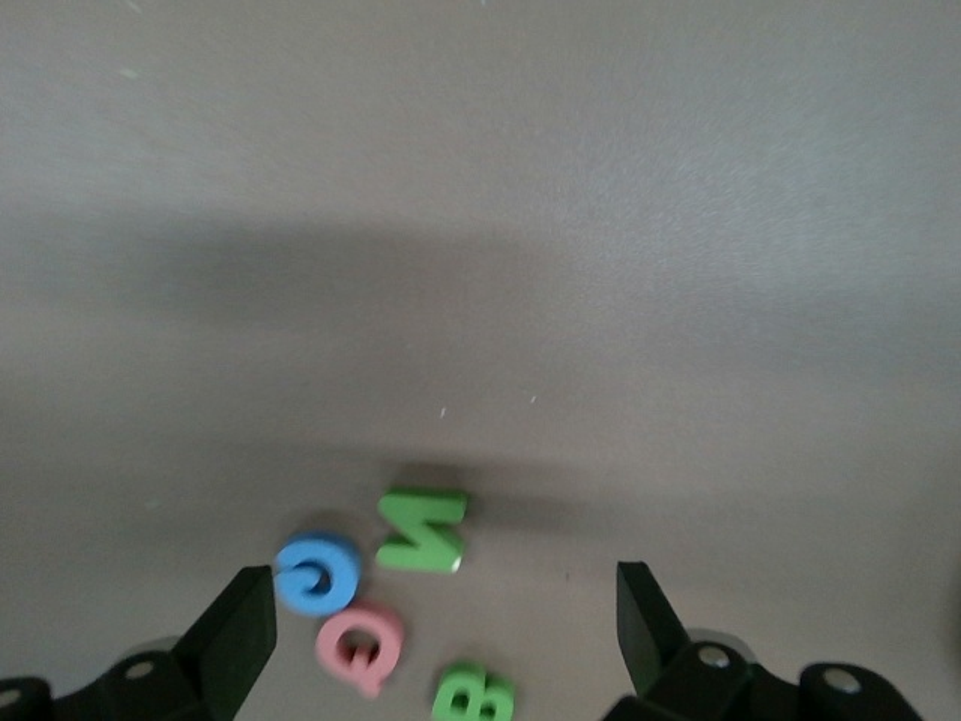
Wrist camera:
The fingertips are 5.7 centimeters off the table.
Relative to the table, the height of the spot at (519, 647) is 0.0 centimeters.
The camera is 20.4 centimeters above the table.
